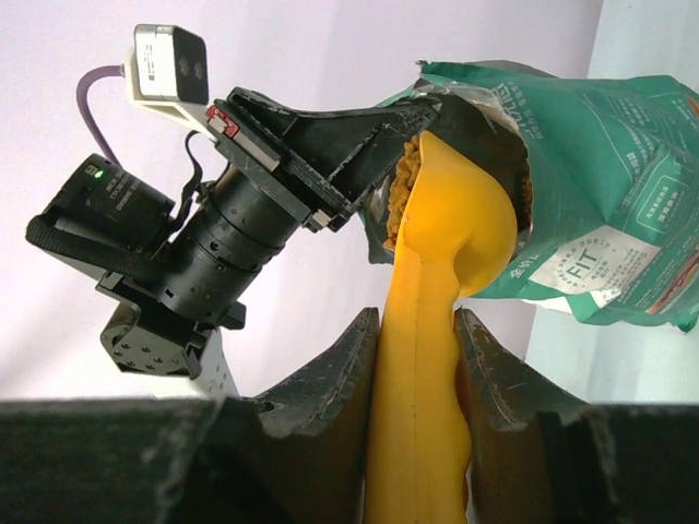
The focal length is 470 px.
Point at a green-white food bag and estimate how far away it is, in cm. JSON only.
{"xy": [637, 158], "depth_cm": 24.9}
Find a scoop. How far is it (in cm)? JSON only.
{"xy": [457, 235], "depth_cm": 16.7}
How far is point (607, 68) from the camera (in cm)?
75.6
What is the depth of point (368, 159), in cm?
29.2
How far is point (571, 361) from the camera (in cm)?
67.7
